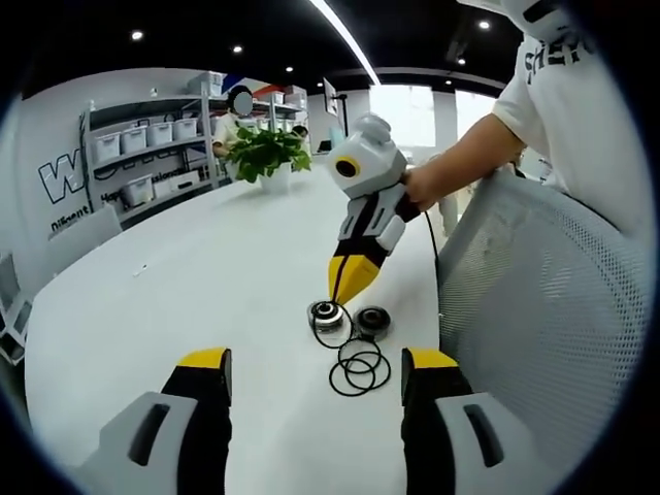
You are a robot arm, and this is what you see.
Along the depth axis, the spot at pixel (147, 183) lies beyond the spot at pixel (356, 377) by 138 centimeters.
The spot at pixel (279, 307) and the spot at pixel (423, 112) sit about 598 centimeters from each other.
The spot at pixel (166, 260) is at a depth of 41 centimeters.
Measured point to point, the spot at pixel (147, 183) and the spot at pixel (356, 377) are 241 centimeters apart.
The spot at pixel (191, 154) and the spot at pixel (368, 77) are 470 centimeters apart.
Looking through the camera, the spot at pixel (191, 154) is about 229 centimeters away.
In camera coordinates, the spot at pixel (279, 307) has a depth of 28 centimeters.
